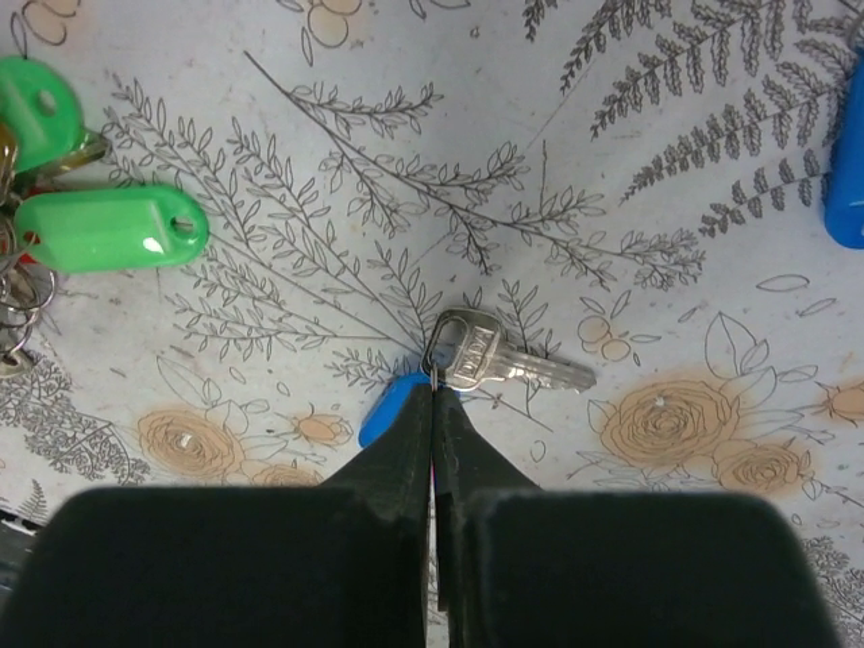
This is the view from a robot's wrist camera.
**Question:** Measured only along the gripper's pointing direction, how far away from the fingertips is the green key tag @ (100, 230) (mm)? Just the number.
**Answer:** 25

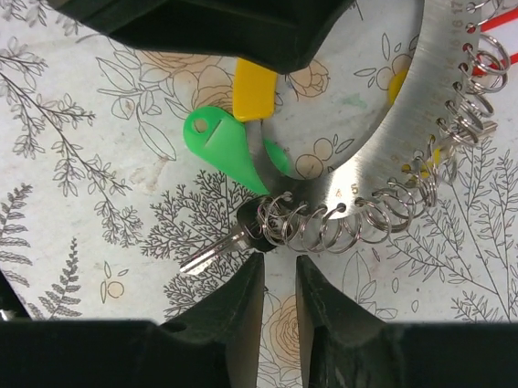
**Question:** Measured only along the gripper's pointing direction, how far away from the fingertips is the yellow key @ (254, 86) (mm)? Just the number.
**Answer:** 52

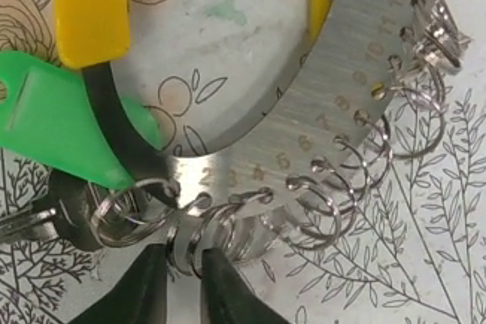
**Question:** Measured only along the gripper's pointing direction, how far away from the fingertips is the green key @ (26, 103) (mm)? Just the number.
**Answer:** 15

